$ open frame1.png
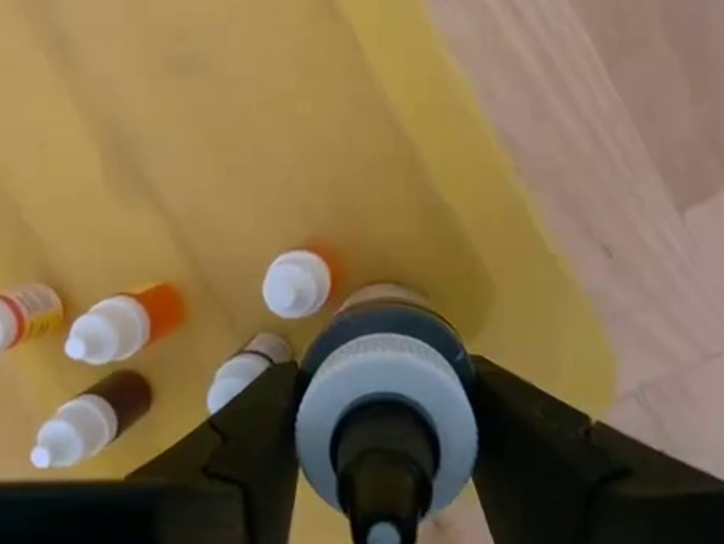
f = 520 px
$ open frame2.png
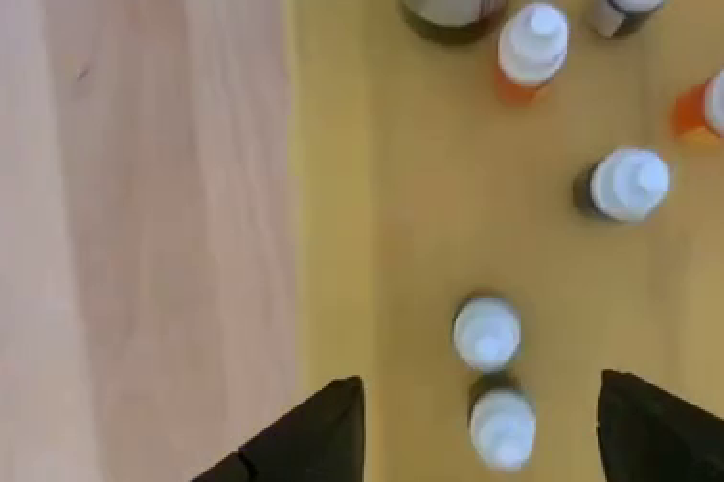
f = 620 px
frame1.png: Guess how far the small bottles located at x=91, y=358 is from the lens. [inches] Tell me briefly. Roughly 5.4 in.
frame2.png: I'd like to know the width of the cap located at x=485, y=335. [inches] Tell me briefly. Around 0.7 in across.
